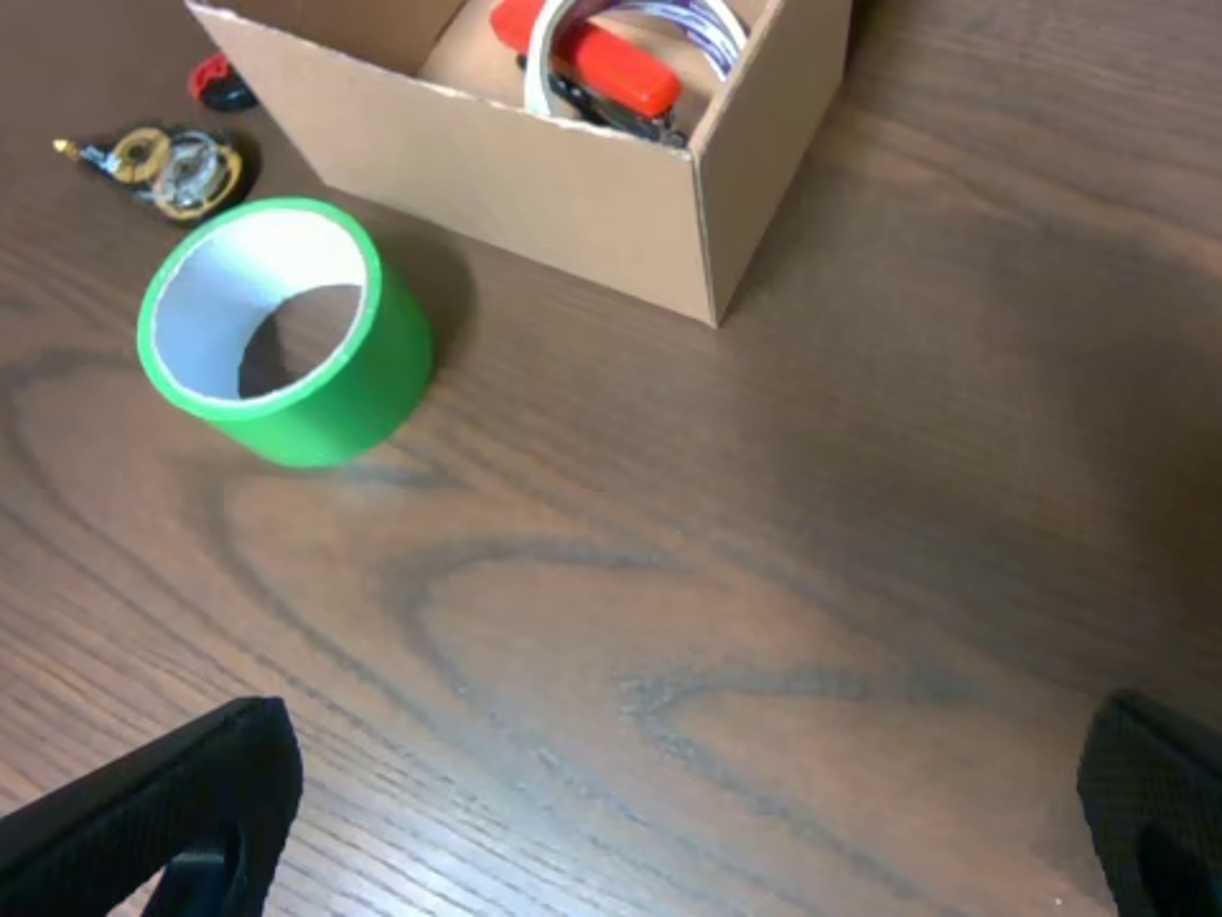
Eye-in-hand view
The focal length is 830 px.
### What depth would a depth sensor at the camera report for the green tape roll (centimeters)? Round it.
32 centimeters

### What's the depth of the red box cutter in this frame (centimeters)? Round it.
32 centimeters

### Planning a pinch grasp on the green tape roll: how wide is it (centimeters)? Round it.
8 centimeters

